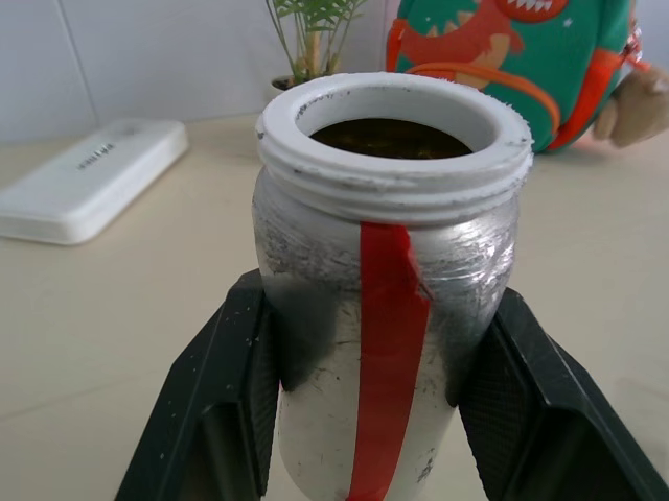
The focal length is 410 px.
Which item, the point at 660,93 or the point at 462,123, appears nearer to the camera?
the point at 462,123

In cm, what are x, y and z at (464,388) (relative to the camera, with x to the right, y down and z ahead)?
(2.5, 2.7, 8.0)

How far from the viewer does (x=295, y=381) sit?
0.252ft

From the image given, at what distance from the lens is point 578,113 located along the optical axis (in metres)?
0.463

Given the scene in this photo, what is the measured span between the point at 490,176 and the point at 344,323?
1.15 inches

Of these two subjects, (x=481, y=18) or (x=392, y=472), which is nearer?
(x=392, y=472)

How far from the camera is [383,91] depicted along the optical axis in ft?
0.236

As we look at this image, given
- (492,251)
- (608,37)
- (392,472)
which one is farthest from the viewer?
(608,37)

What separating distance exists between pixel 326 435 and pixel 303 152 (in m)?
0.055

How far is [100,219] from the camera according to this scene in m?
0.348

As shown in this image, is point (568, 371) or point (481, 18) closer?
point (568, 371)

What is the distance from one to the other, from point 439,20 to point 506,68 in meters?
0.104

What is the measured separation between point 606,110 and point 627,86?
1.17 inches

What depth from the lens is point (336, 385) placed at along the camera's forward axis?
0.070m

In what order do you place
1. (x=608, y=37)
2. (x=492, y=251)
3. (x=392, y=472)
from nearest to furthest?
(x=492, y=251)
(x=392, y=472)
(x=608, y=37)

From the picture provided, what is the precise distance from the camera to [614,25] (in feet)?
1.389

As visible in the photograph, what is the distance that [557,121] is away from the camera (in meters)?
0.467

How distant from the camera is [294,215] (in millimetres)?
59

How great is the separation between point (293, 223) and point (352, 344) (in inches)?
0.82

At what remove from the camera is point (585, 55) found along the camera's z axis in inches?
17.17

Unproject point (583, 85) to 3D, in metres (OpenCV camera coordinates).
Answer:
(0.274, -0.183, 0.447)

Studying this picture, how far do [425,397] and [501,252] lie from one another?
29 millimetres

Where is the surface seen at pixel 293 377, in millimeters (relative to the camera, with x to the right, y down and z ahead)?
(-8, 24, 77)
